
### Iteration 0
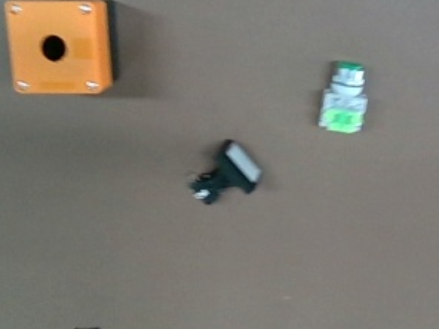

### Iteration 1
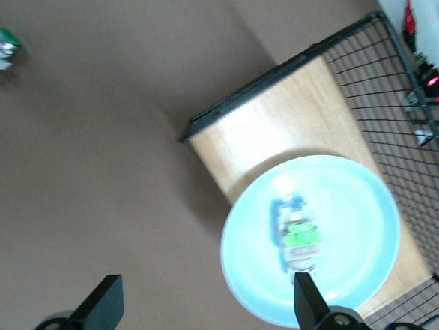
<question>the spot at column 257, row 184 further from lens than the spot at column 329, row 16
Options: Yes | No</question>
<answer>No</answer>

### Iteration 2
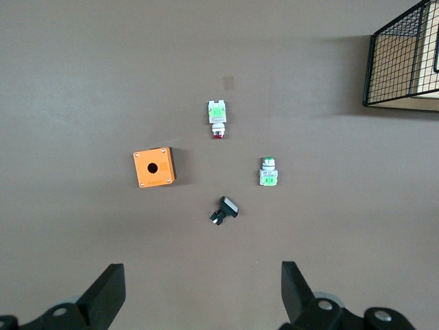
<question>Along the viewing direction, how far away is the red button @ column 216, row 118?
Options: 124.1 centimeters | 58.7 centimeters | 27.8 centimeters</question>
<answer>58.7 centimeters</answer>

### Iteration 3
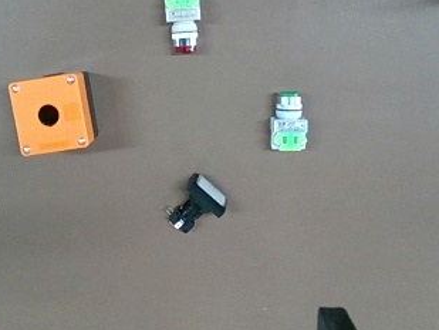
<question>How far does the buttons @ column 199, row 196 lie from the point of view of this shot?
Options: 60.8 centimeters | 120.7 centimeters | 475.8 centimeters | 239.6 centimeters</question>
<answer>60.8 centimeters</answer>
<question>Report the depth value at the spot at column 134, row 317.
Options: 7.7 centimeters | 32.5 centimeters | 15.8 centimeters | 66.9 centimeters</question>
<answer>66.9 centimeters</answer>
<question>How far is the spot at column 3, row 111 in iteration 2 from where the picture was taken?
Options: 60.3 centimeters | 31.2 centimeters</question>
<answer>60.3 centimeters</answer>
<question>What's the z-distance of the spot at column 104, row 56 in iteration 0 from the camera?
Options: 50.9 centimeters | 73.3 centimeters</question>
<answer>50.9 centimeters</answer>
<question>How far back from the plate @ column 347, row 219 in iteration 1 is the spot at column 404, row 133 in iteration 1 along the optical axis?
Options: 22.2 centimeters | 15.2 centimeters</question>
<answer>15.2 centimeters</answer>
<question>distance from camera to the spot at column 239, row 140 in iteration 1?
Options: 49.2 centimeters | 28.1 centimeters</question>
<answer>28.1 centimeters</answer>
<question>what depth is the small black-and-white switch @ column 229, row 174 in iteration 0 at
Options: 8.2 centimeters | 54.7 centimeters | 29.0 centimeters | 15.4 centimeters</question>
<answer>54.7 centimeters</answer>
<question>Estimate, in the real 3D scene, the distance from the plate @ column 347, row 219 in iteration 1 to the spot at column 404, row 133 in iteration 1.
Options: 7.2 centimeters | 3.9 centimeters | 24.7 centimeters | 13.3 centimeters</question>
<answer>24.7 centimeters</answer>
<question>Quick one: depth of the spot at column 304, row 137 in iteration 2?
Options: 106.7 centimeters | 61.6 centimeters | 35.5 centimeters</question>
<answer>61.6 centimeters</answer>
